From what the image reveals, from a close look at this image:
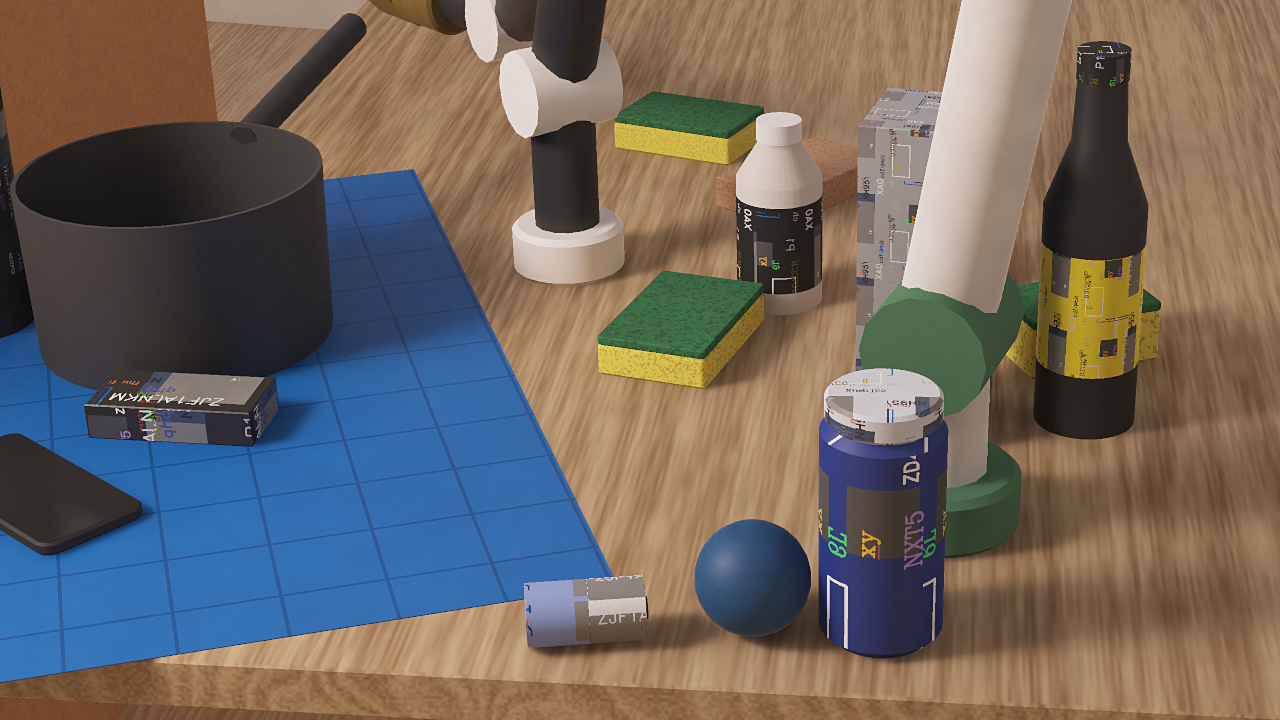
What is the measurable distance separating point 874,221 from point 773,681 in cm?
30.3

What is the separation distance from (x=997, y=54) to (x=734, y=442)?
33.8 cm

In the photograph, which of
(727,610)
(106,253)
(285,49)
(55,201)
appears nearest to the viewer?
(727,610)

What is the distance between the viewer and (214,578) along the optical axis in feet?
4.048

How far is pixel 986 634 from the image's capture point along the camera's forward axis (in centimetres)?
115.9

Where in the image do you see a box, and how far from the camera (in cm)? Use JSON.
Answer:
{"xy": [182, 408], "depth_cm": 137.3}

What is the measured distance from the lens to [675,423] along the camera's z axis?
138.6cm

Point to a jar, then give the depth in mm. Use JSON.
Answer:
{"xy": [882, 512], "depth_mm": 1100}

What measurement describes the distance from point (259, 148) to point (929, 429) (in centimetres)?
64.5

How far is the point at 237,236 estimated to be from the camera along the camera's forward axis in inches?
55.65

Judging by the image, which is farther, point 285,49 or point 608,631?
point 285,49

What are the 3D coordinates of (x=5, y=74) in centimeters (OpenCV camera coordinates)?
(-62.3, -28.1, 223.7)

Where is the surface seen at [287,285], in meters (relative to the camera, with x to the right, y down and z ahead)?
(-0.225, -0.048, 1.455)

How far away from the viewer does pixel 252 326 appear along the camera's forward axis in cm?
144.3

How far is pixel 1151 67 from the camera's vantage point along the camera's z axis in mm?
1978

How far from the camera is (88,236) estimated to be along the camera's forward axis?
4.591 ft

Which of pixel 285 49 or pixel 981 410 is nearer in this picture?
pixel 981 410

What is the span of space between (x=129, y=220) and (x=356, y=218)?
191mm

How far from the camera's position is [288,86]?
1.606 metres
